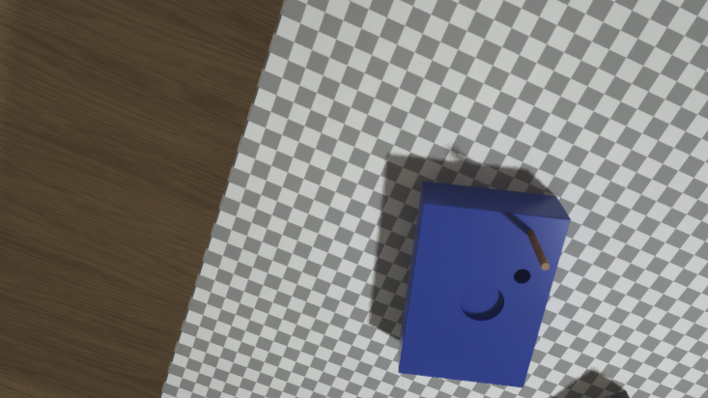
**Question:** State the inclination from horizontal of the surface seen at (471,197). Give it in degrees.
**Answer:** 90°

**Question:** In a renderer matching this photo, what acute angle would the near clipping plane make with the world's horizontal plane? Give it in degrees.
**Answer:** 23°

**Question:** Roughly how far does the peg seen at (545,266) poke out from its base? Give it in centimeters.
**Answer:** 4.3 cm

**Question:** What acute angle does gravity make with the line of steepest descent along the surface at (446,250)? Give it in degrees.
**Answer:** 90°

